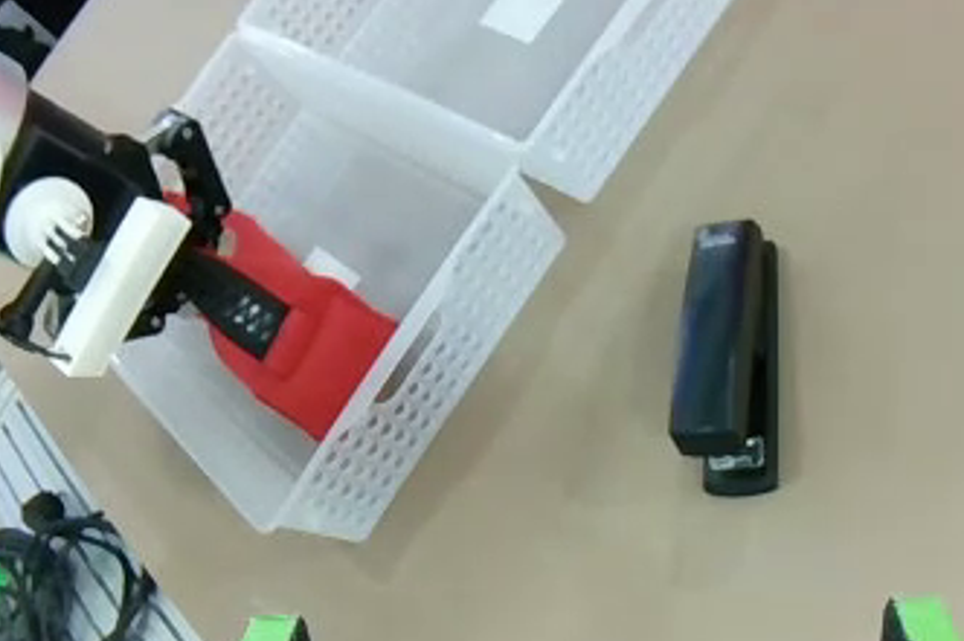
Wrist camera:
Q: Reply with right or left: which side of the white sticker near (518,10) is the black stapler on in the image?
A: right
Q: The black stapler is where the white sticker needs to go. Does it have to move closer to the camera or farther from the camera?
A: closer
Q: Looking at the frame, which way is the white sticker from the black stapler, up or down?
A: up
